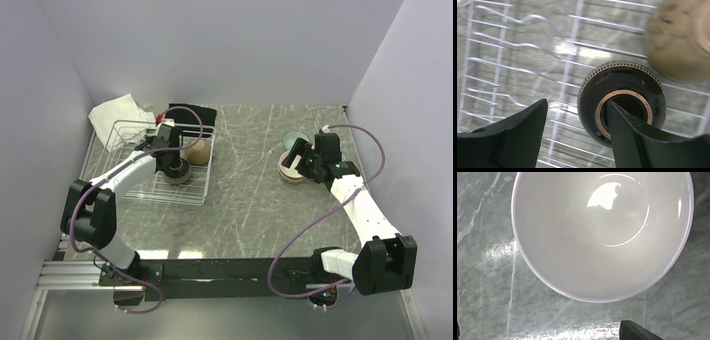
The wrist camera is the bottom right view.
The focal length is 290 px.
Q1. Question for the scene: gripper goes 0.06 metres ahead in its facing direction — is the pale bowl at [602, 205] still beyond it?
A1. Yes

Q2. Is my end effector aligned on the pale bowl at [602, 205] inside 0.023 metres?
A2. No

